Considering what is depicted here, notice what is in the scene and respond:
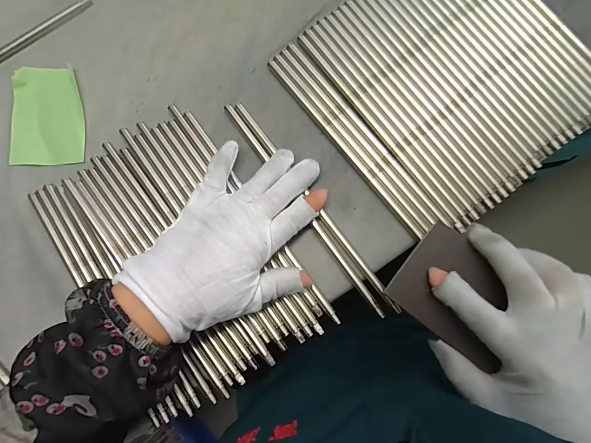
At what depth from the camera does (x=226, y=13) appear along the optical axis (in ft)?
1.02

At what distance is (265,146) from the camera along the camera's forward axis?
288 mm

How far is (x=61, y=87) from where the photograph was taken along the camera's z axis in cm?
30.5

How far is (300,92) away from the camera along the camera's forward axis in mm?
294

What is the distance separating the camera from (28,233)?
11.23 inches

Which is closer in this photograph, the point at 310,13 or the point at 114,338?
the point at 114,338

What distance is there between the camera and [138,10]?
1.046 ft

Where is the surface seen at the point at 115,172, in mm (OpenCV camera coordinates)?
(-161, -44, 290)

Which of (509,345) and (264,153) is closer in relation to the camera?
(509,345)

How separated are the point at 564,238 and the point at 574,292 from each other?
3.933 ft

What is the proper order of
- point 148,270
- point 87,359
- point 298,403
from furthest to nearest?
point 298,403, point 148,270, point 87,359

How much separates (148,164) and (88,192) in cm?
5.7

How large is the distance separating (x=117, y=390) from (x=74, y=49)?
0.31 m

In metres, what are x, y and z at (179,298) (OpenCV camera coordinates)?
(-0.072, 0.048, 0.202)

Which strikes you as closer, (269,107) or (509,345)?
(509,345)

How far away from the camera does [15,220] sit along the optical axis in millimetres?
289

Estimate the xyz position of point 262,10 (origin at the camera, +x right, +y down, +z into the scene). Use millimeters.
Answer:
(-31, -202, 310)

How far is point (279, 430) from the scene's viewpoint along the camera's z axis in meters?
0.20

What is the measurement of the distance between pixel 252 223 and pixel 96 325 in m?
0.12

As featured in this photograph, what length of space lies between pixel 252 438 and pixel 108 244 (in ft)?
0.63

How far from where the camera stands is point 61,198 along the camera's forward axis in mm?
288

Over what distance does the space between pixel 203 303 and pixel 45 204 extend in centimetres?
19.3

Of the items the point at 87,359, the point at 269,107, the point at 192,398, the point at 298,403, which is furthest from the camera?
the point at 269,107
